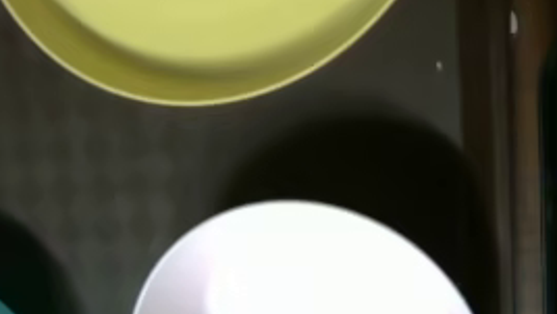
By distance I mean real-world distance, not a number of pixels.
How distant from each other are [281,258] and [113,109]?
0.298 ft

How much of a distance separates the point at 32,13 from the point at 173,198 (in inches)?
3.60

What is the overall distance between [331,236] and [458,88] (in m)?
0.068

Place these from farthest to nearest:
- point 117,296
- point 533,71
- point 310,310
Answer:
point 117,296, point 310,310, point 533,71

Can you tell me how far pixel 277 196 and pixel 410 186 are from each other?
50 millimetres

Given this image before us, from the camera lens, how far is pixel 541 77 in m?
0.230

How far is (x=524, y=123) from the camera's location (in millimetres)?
232

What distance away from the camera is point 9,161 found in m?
0.288

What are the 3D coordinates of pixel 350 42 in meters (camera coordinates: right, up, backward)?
(0.024, 0.038, -0.227)

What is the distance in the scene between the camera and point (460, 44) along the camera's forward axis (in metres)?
0.235

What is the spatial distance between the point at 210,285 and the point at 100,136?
0.253 feet

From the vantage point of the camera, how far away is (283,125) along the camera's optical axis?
0.255 metres

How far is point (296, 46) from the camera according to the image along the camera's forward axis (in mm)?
245

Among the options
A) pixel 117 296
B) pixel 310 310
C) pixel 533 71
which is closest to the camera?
pixel 533 71

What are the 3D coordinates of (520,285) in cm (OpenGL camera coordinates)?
(8.4, -4.5, -23.8)

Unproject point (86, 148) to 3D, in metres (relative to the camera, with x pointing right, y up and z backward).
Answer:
(-0.080, 0.003, -0.277)

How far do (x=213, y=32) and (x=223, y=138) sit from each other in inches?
1.59

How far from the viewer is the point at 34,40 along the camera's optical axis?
25.5 cm

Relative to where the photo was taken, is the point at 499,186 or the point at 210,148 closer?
the point at 499,186

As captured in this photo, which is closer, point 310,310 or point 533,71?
point 533,71

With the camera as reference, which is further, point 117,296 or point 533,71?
point 117,296

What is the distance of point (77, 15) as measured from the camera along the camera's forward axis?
0.878ft

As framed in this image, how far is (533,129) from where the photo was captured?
0.760 ft
